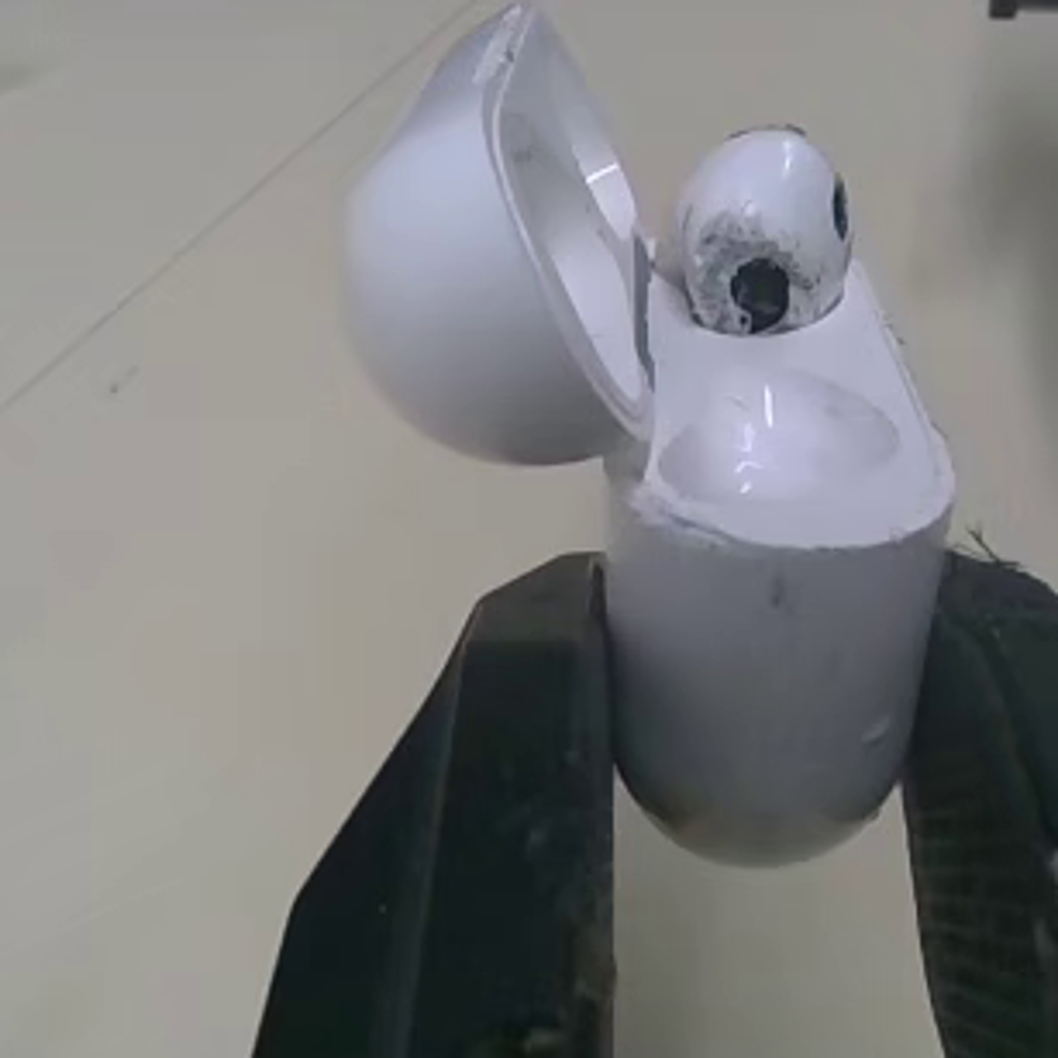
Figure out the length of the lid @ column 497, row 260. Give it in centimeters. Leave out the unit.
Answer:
2.8
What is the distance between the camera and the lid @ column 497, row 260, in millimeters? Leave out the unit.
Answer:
70
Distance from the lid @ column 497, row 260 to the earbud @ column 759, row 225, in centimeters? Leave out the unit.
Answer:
2.0
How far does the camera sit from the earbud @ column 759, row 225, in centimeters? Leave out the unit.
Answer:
8.3
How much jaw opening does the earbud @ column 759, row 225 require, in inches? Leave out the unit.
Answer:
0.4
